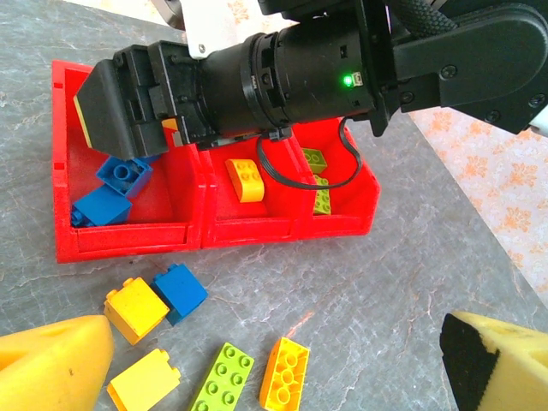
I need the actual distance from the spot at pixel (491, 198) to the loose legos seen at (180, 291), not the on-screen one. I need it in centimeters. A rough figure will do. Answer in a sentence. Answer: My estimate is 73cm.
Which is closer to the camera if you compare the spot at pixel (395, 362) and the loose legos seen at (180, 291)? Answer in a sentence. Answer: The loose legos seen at (180, 291) sits closer.
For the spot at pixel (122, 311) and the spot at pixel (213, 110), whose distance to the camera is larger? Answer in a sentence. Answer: The spot at pixel (122, 311) is further.
